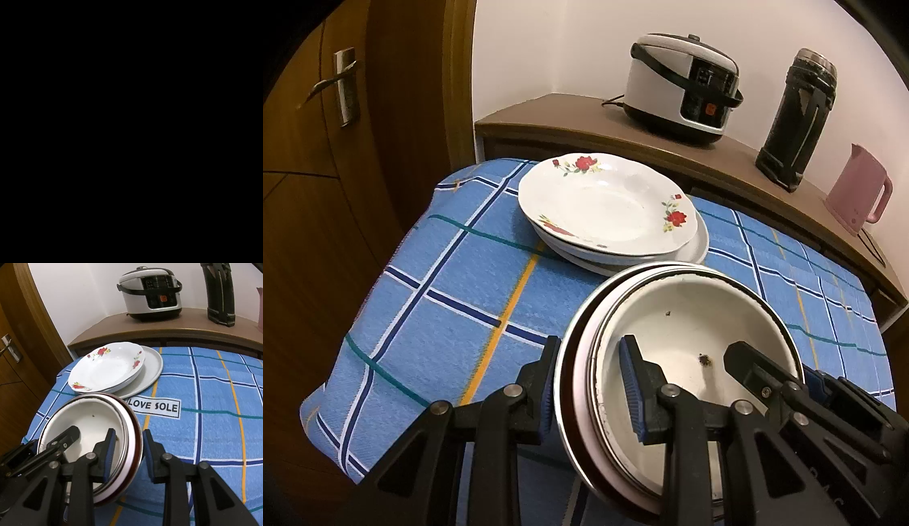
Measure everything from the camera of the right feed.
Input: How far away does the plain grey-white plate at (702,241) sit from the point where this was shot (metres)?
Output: 0.255 m
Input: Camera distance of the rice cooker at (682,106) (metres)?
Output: 0.314 m
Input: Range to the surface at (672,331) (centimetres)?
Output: 13.5 cm
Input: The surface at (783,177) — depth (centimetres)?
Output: 35.3 cm
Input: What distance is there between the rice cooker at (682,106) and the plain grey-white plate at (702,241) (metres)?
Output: 0.251 m
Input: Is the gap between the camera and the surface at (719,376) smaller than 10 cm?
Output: no
